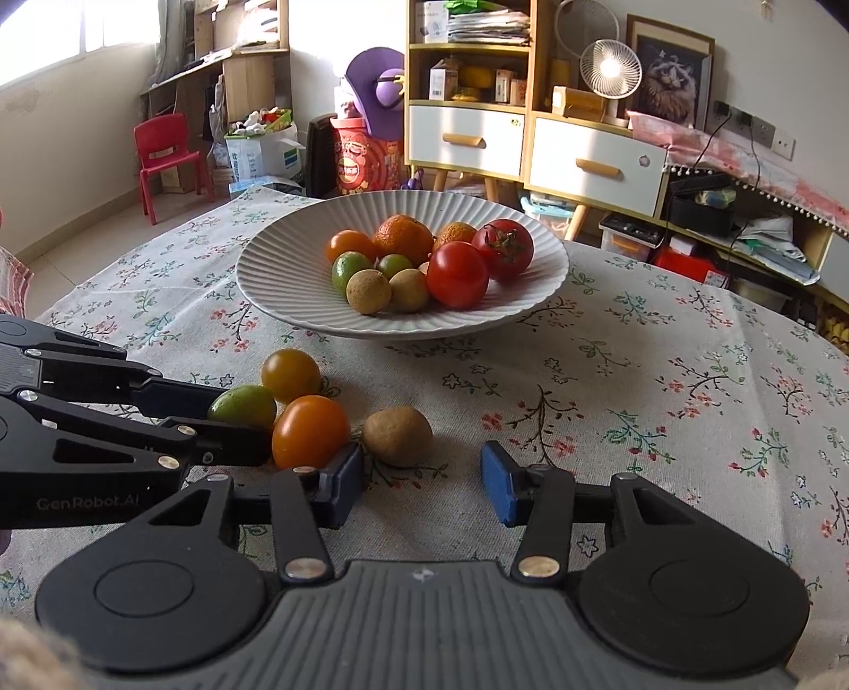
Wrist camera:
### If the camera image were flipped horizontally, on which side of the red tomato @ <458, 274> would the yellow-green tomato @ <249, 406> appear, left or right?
right

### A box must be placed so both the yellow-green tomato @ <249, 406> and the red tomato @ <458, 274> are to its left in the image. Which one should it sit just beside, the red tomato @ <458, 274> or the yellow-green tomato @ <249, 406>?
the red tomato

